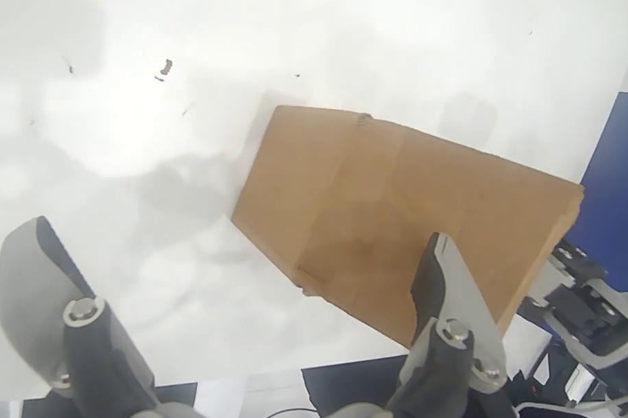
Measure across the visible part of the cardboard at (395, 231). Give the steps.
True size ≈ 14.7 cm
Edges: (246, 180), (532, 279)
Apparent size = √((532 - 246)² + (279 - 180)²) = 303 px
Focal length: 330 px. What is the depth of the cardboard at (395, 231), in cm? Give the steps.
Depth = focal length · true size / apparent size = 330 · 14.7 / 303 = 16.0 cm
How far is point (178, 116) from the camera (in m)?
0.179
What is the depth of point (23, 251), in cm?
8.3
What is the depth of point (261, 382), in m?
1.315
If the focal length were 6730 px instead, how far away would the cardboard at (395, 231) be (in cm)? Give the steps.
Depth = focal length · true size / apparent size = 6730 · 14.7 / 303 = 326.5 cm
